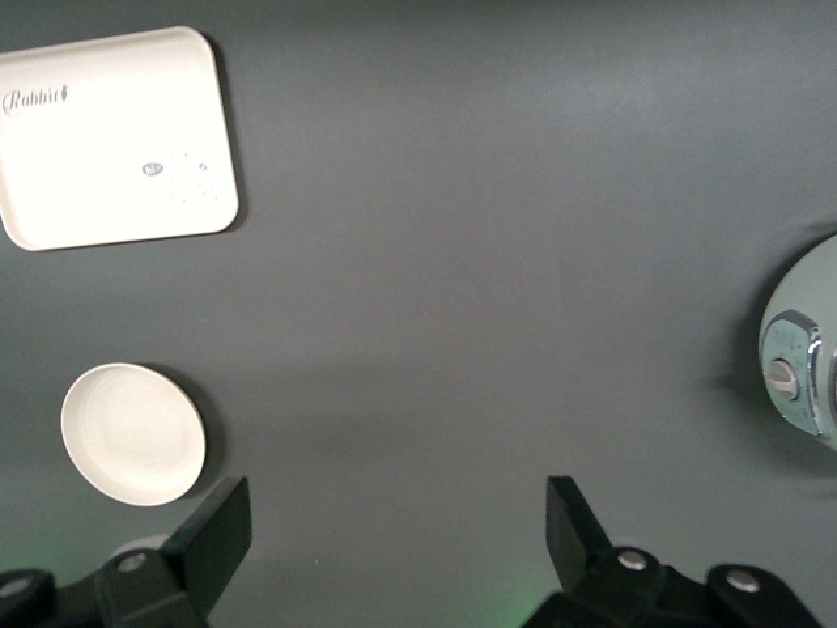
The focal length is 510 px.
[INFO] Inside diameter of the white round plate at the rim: 18.1 cm
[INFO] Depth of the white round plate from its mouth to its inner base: 1.9 cm
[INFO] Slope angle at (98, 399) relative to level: 18°
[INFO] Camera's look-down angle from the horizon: 76°
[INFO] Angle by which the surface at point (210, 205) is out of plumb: 88°
